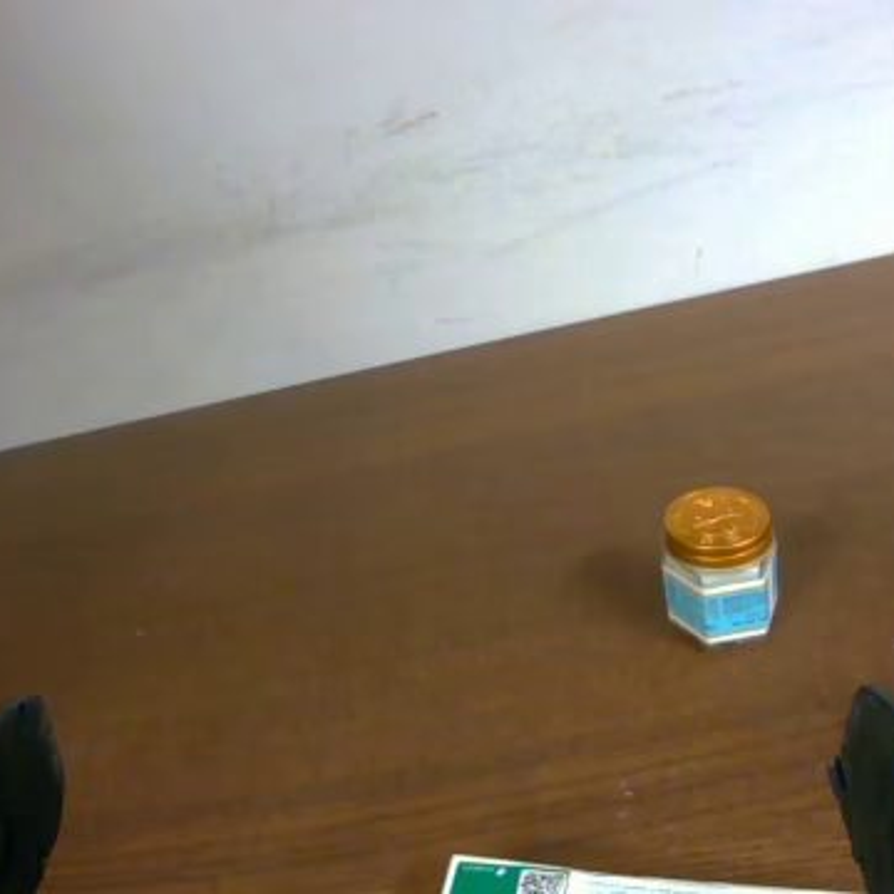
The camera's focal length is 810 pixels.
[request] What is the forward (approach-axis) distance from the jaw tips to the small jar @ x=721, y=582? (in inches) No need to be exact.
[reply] 7 inches
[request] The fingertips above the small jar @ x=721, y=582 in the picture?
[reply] no
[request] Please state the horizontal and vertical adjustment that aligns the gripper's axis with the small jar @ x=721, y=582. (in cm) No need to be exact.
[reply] 10 centimetres right, then 10 centimetres down
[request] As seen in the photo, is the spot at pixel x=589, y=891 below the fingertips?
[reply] yes
